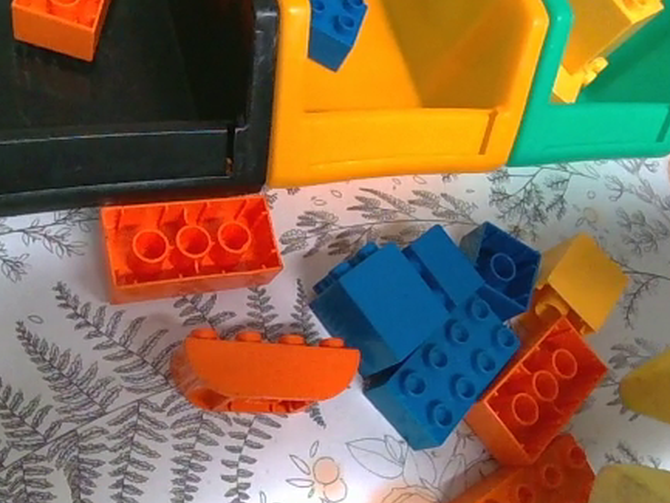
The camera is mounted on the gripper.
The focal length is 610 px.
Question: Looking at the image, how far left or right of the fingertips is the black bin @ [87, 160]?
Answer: Left 66 mm.

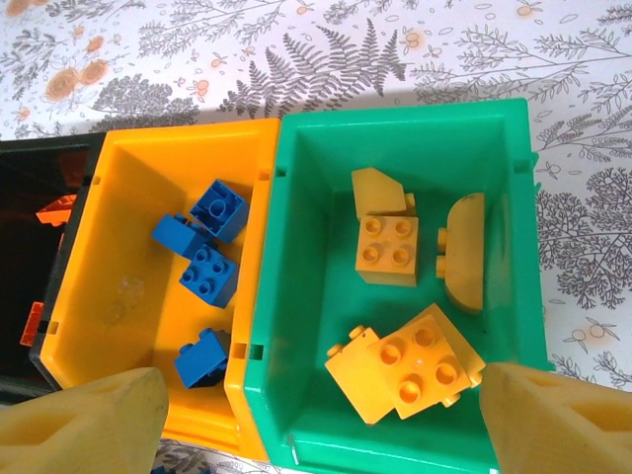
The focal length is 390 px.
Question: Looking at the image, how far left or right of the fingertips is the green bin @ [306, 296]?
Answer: Left 7 mm.

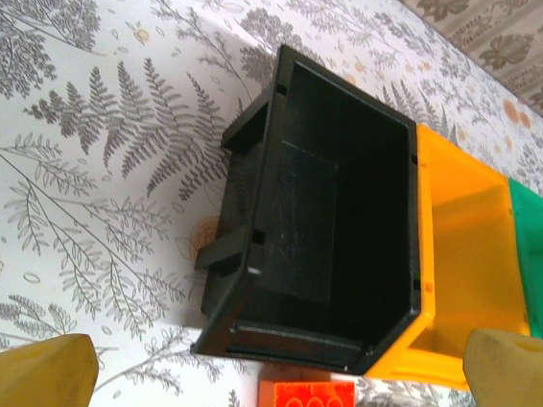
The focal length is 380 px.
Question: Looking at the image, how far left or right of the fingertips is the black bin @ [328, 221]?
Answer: Right 42 mm.

